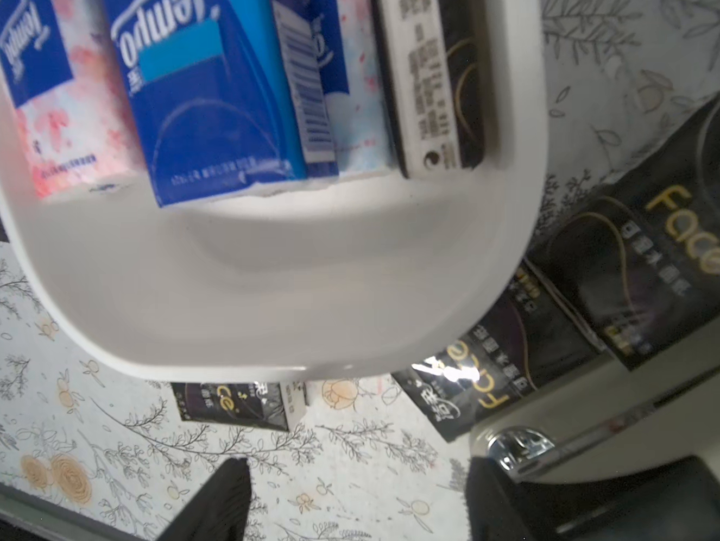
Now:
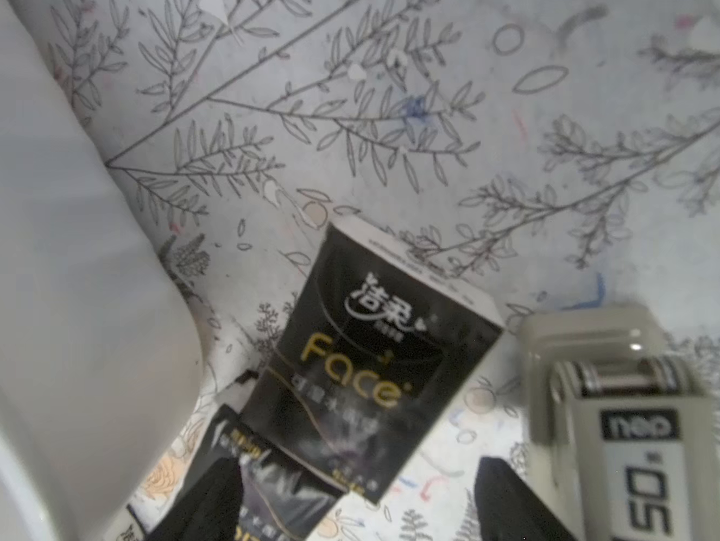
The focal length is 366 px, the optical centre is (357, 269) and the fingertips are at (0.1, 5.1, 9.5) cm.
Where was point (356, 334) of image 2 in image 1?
[717, 196]
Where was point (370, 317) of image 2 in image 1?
out of view
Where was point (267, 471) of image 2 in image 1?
[539, 311]
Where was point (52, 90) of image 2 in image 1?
out of view
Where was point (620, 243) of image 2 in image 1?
out of view
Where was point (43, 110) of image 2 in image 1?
out of view
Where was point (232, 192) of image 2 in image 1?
[571, 58]
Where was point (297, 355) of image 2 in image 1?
[641, 204]
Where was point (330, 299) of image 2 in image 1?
[708, 156]
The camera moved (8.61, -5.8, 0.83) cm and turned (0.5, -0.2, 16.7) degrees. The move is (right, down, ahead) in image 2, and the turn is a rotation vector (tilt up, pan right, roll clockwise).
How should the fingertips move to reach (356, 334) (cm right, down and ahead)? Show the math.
Match in image 1: (717, 196)
Lens distortion: small
Corrected for the turn = (717, 196) rotated by (-0.5, 0.2, -16.7) degrees = (683, 99)
Shift in x = 683 − 356 = 327 px
Pixels from centre = 683 − 357 = 326 px
Depth = (focal length × move right − pixels from centre × move ahead) / shift = (366 × 8.61 − 326 × 0.83) / 327 = (3151.26 − 270.58) / 327 = 2880.68 / 327 = 8.8 cm
Right of the camera = (x − centre x) × depth / focal length = (356 − 357) × 8.8 / 366 = 0.0 cm
Down from the camera = (y − centre y) × depth / focal length = (334 − 269) × 8.8 / 366 = 1.6 cm
Offset = (right, down, depth) − fingertips = (0.0, 1.6, 8.8) − (0.1, 5.1, 9.5) = (-0.1, -3.5, -0.7) cm
If I closed now, would that point be between the fingertips? no
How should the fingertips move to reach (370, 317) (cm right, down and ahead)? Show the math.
Match in image 1: out of view, so can't triangulate
Depth ≈ 8.5 cm
Right of the camera = (x − centre x) × depth / focal length = (370 − 357) × 8.5 / 366 = 0.3 cm
Down from the camera = (y − centre y) × depth / focal length = (317 − 269) × 8.5 / 366 = 1.1 cm
Offset = (right, down, depth) − fingertips = (0.3, 1.1, 8.5) − (0.1, 5.1, 9.5) = (0.2, -4.0, -1.0) cm
If I closed now, would that point be between the fingertips? no
